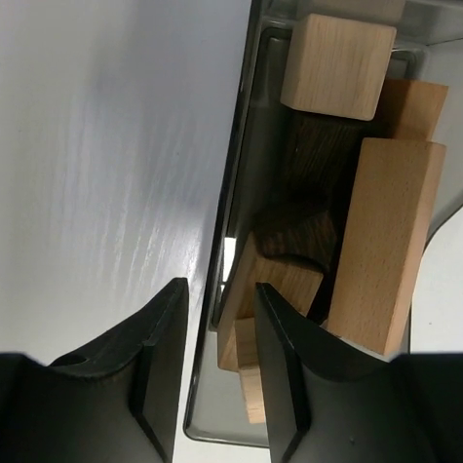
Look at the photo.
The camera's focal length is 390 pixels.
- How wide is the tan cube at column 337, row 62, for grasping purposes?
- 3.3 cm
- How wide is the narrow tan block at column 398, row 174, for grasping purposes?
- 2.6 cm
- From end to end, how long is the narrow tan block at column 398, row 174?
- 7.2 cm
